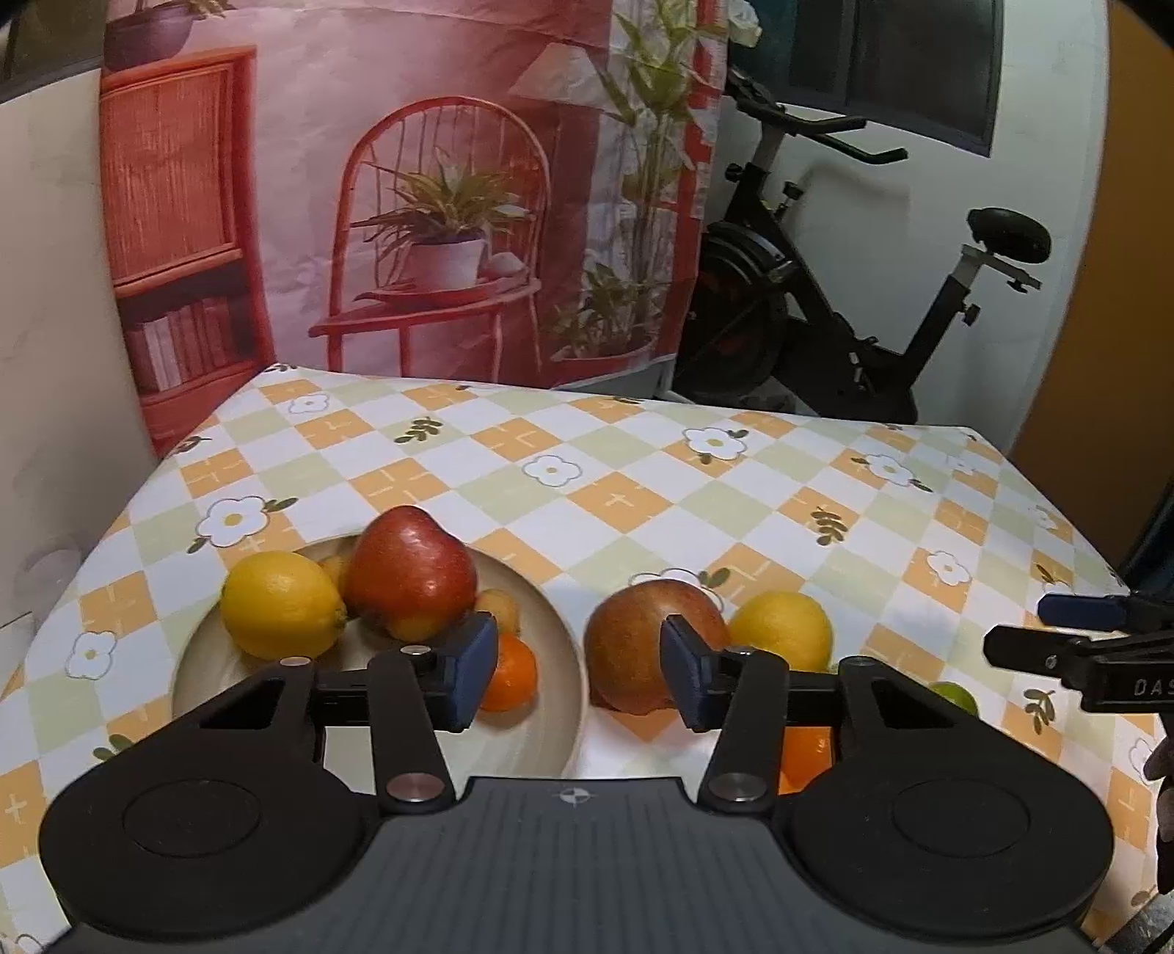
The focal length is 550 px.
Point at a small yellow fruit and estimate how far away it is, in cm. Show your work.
Position in the image: (495, 597)
Opposite edges: (480, 592), (519, 626)
Apparent size = sqrt((519 - 480)^2 + (626 - 592)^2) = 52 px
Actual size ≈ 2.5 cm
Distance from the camera = focal length * actual size / apparent size = 550 * 2.5 / 52 = 26.4 cm
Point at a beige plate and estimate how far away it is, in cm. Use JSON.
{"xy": [536, 740], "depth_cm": 22.2}
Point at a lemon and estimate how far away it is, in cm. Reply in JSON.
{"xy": [283, 607], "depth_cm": 21.3}
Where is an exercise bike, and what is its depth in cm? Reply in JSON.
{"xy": [743, 336], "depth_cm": 136.8}
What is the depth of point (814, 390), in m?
1.31
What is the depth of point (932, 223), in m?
1.09
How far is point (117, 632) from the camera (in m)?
0.23
